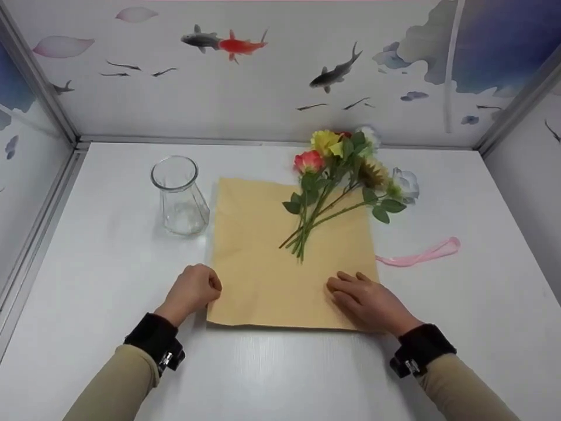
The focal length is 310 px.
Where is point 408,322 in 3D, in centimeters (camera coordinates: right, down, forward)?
(21.2, 18.7, 54.4)

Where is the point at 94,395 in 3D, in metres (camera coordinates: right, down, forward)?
(-0.226, 0.225, 0.357)

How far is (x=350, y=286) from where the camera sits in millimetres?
616

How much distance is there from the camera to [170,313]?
0.461m

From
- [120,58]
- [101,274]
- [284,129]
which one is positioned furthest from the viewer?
[284,129]

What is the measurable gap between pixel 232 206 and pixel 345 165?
12.08 inches

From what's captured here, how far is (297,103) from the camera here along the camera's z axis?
83.2 centimetres

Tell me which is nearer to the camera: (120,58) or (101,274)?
(101,274)

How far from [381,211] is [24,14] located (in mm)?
926

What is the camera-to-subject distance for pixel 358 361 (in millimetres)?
603

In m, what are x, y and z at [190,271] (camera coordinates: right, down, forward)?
(-0.163, 0.110, 0.544)

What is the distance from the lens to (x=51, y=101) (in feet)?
2.475

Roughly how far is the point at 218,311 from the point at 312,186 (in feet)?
1.241

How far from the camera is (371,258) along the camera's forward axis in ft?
2.378

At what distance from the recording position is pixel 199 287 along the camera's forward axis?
1.709 ft

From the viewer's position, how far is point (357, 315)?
601 millimetres

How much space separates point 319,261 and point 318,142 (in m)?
0.315

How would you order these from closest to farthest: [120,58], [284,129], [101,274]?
[101,274]
[120,58]
[284,129]

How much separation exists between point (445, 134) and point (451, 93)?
0.468 ft

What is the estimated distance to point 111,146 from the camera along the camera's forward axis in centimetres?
84.3

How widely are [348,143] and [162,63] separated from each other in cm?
49.9

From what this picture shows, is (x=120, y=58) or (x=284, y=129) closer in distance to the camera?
(x=120, y=58)
